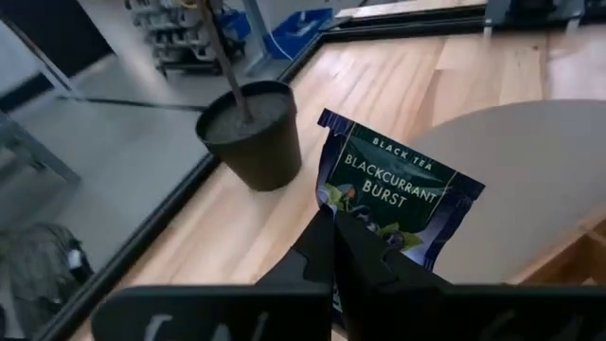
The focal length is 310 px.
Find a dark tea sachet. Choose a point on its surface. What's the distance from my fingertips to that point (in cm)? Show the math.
Where the fingertips would meet: pixel (333, 226), depth ~ 11.0 cm
Dark tea sachet: pixel (385, 184), depth ~ 11.2 cm
Forward = object depth - fingertip depth = 11.2 - 11.0 = 0.2 cm
Right of the fingertips ~ 1.9 cm
Down from the fingertips ~ -1.5 cm
Straight-line distance = sqrt(forward**2 + right**2 + down**2) = sqrt(0.2**2 + 1.9**2 + (-1.5)**2) = 2.4 cm
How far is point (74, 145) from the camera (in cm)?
264.0
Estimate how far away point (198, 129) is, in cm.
35.4
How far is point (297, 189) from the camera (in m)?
0.38
